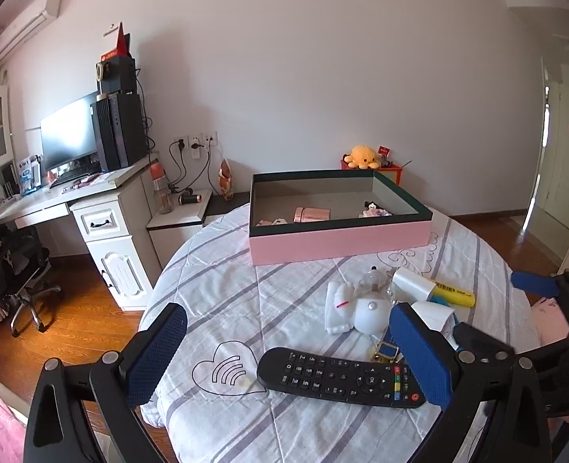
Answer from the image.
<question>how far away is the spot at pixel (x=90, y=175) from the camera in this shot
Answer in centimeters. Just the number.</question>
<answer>95</answer>
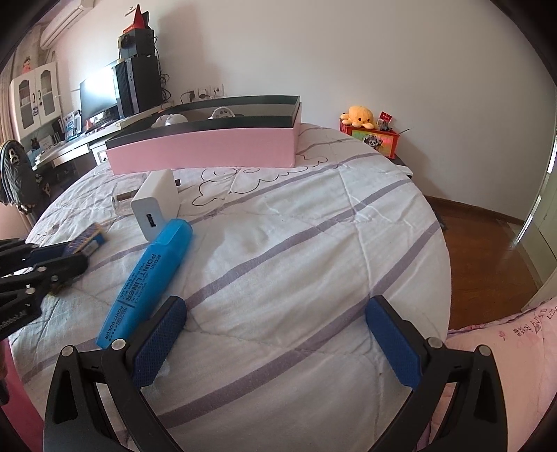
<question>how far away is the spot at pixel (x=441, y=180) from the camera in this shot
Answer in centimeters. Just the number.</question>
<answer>129</answer>
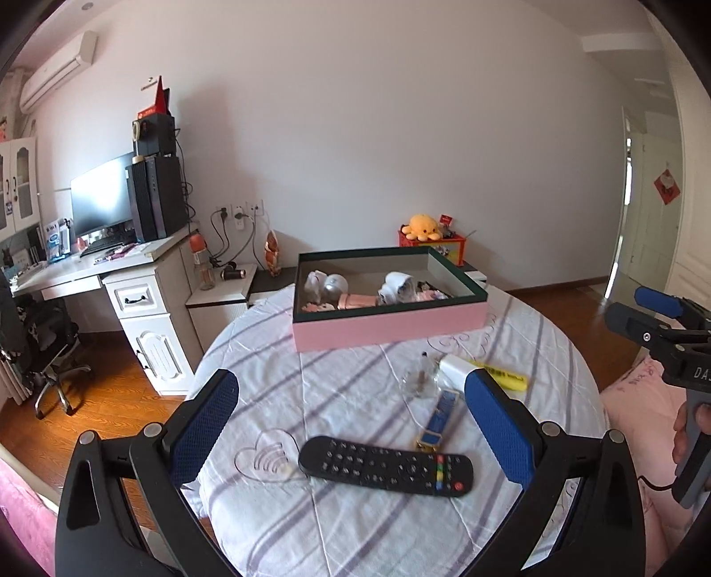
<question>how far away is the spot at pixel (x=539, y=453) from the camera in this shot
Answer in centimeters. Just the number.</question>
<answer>5</answer>
